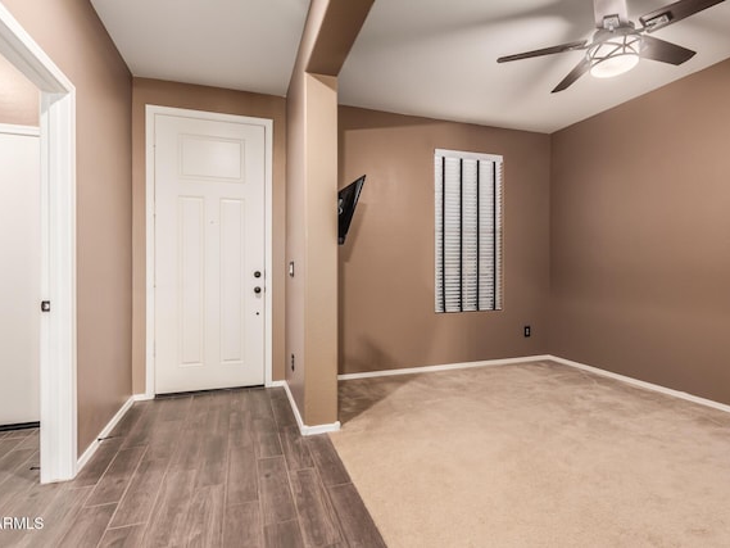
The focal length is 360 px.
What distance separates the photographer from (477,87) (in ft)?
11.1

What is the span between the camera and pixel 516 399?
3.22m

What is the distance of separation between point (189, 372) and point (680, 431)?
12.9 feet

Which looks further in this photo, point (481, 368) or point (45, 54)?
point (481, 368)

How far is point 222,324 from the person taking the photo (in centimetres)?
339

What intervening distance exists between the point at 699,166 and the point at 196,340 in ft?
15.5

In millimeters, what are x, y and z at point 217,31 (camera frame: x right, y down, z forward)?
(-1042, -1710, 2551)

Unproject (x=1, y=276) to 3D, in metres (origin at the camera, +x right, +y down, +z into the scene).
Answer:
(-2.56, 0.02, 2.54)

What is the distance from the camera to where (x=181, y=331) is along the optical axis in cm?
328

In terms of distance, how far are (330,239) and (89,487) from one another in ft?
6.36

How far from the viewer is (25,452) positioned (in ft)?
7.28

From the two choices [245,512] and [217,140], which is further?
[217,140]

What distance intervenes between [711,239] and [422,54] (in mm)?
2876

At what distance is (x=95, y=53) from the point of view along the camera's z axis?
2.36 m

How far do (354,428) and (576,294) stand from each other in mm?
3173

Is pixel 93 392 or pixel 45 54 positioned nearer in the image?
pixel 45 54

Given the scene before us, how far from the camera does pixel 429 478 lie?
6.61 feet

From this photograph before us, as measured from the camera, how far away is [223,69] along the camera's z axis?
10.0 feet

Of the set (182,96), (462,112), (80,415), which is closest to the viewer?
(80,415)

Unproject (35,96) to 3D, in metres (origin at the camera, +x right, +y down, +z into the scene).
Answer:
(-2.36, -1.27, 2.58)

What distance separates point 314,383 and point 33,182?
96.8 inches

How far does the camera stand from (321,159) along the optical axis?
2.53m

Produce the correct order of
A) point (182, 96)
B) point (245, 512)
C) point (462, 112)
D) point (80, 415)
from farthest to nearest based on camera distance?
1. point (462, 112)
2. point (182, 96)
3. point (80, 415)
4. point (245, 512)
